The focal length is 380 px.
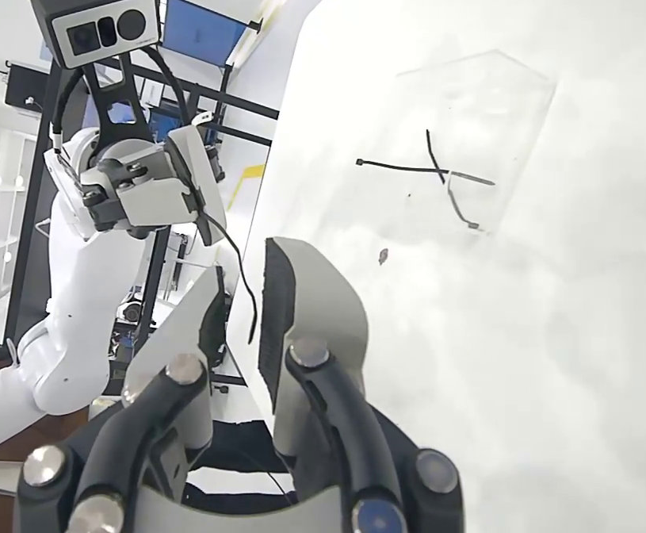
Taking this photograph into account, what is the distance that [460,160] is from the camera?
27.9 cm

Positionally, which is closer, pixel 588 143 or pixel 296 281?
pixel 296 281

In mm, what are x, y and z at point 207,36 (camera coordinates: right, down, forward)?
(-981, -1927, 3062)

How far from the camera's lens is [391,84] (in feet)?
1.218

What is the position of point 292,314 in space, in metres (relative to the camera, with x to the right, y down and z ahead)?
(-0.008, 0.013, 0.093)

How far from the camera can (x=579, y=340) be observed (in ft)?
0.634

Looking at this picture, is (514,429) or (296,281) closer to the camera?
(296,281)

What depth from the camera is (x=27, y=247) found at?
78.8 cm

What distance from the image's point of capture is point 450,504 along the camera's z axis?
6.8cm

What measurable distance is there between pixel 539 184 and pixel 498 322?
7.8 centimetres

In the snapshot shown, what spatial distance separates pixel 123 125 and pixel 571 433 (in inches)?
12.06

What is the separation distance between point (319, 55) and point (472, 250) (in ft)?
1.363

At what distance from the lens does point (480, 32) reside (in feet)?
0.918

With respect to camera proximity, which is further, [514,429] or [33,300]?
[33,300]

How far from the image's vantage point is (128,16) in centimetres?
19.6

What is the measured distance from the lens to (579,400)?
0.618ft

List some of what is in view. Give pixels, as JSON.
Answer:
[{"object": "zip tie", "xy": [254, 315]}]
